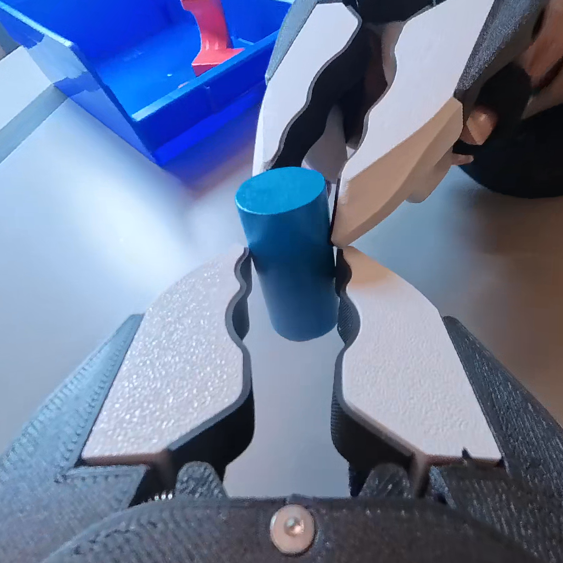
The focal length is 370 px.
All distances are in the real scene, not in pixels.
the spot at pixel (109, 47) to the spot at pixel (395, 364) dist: 22 in
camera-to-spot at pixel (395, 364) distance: 3 in
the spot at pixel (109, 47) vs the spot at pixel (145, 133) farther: the spot at pixel (109, 47)
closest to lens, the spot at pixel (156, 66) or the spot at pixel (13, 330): the spot at pixel (13, 330)
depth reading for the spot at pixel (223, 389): 3 in
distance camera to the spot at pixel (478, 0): 5 in
